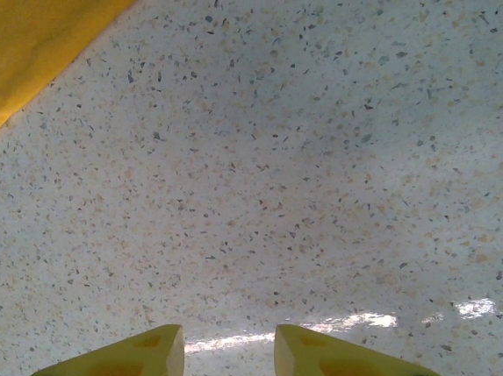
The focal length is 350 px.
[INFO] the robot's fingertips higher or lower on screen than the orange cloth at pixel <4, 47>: lower
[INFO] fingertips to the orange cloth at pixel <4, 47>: 12cm to the left, then 7cm up, then 14cm forward
